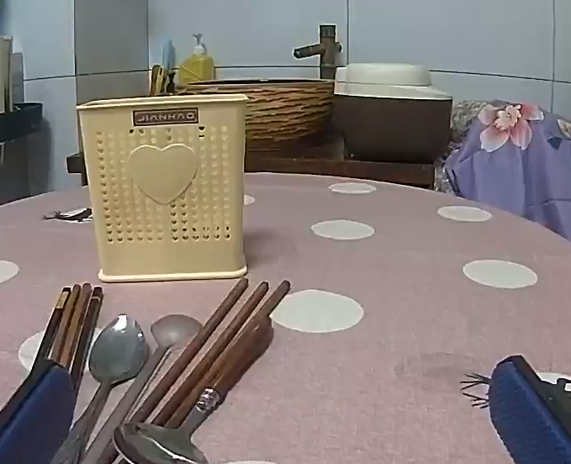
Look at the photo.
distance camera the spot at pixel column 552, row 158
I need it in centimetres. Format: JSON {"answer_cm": 87.4}
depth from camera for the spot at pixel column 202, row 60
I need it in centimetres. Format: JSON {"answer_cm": 137.7}
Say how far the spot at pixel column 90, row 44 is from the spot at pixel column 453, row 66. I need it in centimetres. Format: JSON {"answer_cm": 96.1}
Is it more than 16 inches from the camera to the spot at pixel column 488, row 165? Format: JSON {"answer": true}
